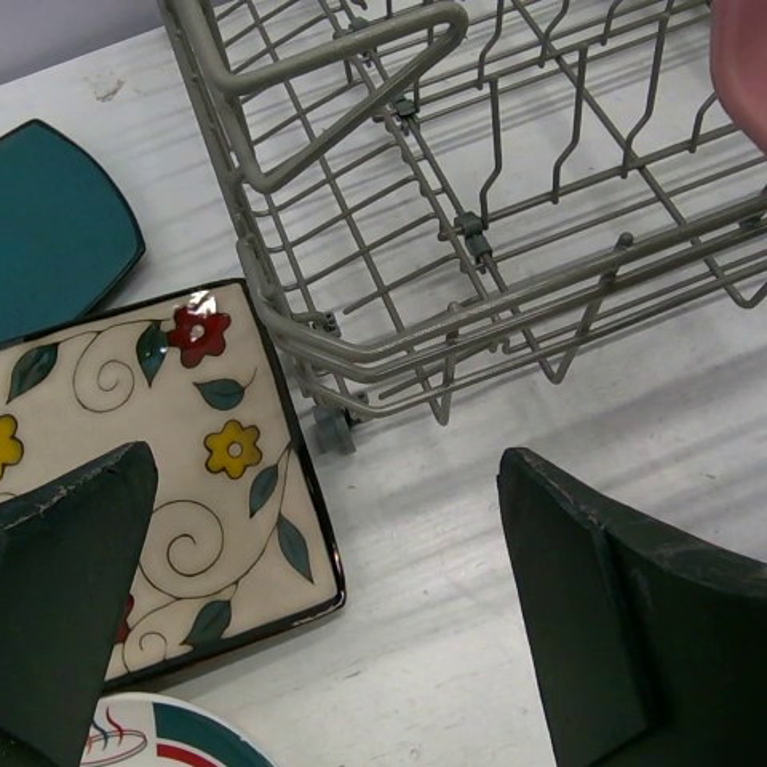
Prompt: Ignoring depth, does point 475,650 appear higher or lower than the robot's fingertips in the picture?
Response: lower

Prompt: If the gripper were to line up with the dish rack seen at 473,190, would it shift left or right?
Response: right

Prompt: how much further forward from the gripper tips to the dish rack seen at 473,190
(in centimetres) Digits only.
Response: 28

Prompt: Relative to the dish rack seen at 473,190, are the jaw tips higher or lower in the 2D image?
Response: lower

